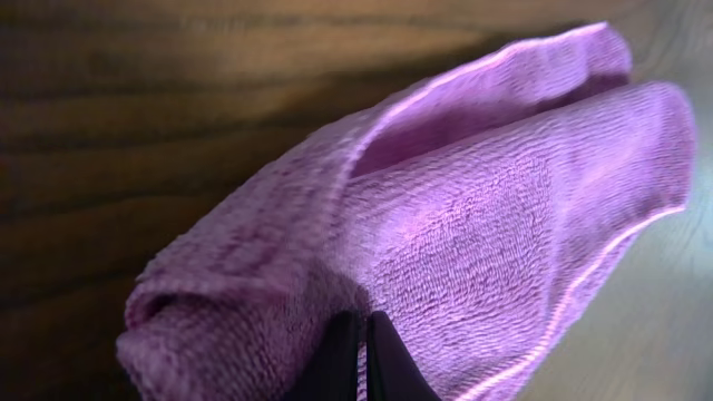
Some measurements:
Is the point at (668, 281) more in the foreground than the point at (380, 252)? no
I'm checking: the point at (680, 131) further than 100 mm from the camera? yes
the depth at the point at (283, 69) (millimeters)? 95
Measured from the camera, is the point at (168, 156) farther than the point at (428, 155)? no
